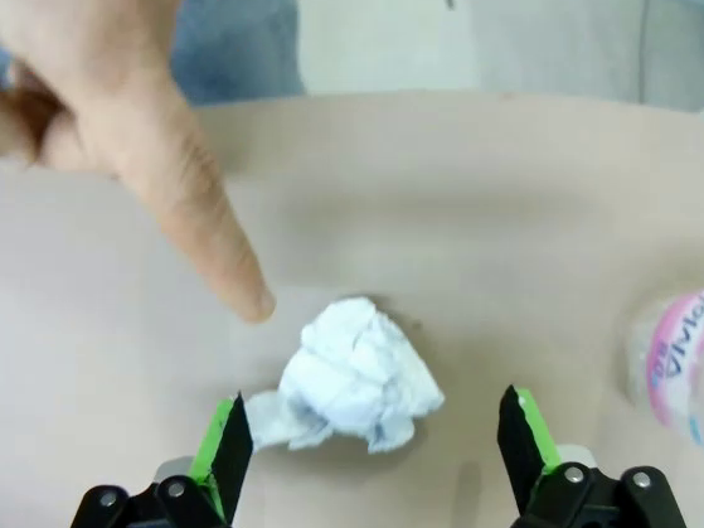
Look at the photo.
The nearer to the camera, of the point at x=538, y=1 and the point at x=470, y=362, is the point at x=470, y=362.
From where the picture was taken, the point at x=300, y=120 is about 7.3 inches away.
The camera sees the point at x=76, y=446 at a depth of 7.4 inches.
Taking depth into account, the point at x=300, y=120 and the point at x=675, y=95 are 51.0 inches apart.
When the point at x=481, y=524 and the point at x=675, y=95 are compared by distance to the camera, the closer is the point at x=481, y=524.
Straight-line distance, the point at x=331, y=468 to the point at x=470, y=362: 2.8 inches.
